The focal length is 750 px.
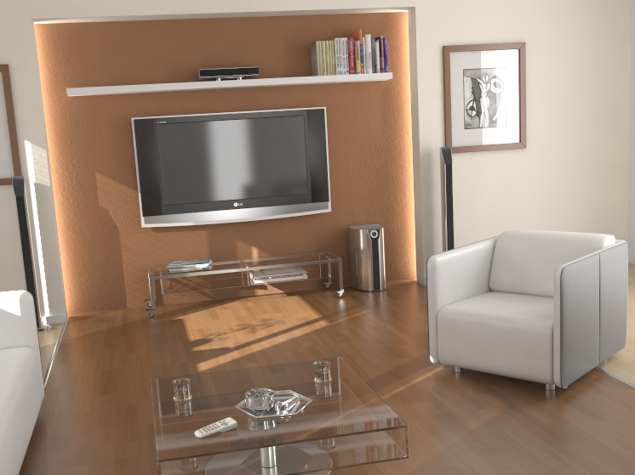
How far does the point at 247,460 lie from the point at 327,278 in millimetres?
3878

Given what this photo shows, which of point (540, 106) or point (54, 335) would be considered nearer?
point (54, 335)

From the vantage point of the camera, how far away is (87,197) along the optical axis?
603 cm

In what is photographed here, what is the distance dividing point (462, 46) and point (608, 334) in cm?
310

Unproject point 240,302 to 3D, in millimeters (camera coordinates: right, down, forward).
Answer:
(-637, 542, 6206)

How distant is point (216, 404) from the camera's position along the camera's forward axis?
9.92ft

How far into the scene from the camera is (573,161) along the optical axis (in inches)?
266

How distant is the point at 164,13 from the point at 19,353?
3149 millimetres

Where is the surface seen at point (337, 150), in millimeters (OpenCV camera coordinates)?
(169, -740, 6487)

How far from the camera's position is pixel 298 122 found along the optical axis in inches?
247

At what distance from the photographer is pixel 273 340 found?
16.5ft

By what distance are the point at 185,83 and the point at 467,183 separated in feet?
8.27

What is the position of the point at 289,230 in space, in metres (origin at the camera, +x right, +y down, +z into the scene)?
(-0.24, -0.06, 6.48)

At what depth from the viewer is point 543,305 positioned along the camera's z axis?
4064 millimetres

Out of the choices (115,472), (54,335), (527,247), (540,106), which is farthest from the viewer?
(540,106)

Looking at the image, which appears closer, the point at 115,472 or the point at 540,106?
the point at 115,472

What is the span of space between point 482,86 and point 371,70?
0.96m

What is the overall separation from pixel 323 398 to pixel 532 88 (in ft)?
14.5

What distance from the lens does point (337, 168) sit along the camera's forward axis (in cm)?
651

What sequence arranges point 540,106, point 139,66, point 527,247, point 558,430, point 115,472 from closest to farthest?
point 115,472
point 558,430
point 527,247
point 139,66
point 540,106

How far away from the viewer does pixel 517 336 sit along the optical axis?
3815 mm

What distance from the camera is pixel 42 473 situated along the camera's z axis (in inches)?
124

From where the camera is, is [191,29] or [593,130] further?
[593,130]
